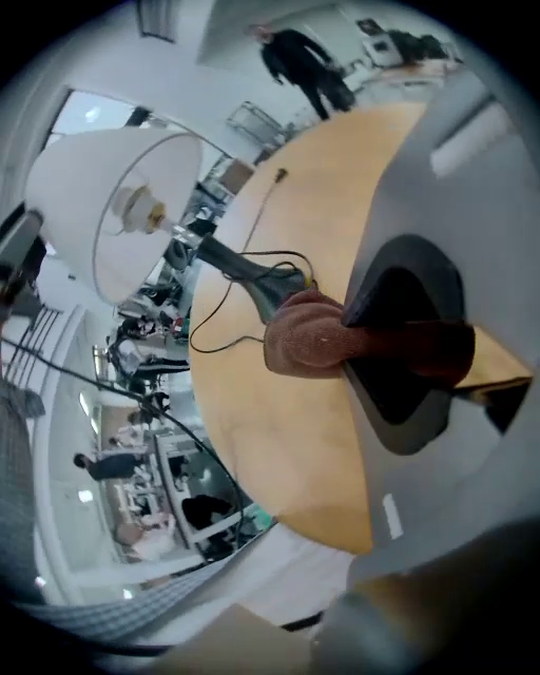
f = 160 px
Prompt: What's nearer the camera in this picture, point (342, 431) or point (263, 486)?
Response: Point (342, 431).

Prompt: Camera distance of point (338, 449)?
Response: 14.8 centimetres.

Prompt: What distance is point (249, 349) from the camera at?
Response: 27.6 centimetres.

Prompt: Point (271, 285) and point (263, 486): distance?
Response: 30.6 centimetres.

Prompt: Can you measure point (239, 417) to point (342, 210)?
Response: 37.2 centimetres.

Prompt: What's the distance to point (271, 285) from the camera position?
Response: 18.4 centimetres.

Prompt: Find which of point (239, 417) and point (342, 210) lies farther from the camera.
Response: Point (239, 417).

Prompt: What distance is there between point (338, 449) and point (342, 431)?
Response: 2.3 centimetres.

